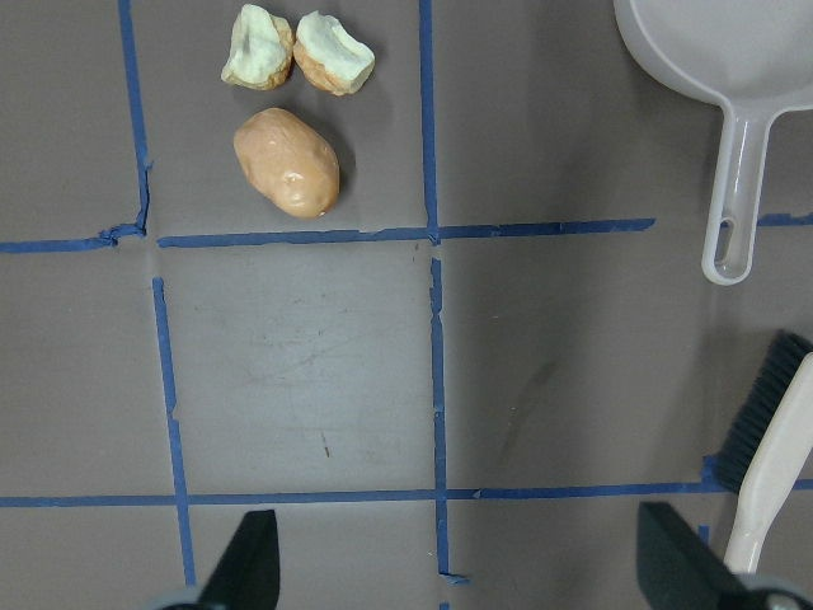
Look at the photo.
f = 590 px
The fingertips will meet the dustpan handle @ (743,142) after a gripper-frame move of 221 mm to the right, 144 mm up and 274 mm forward.
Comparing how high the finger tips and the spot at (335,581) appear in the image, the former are higher.
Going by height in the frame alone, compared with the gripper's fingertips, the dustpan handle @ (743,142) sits higher.
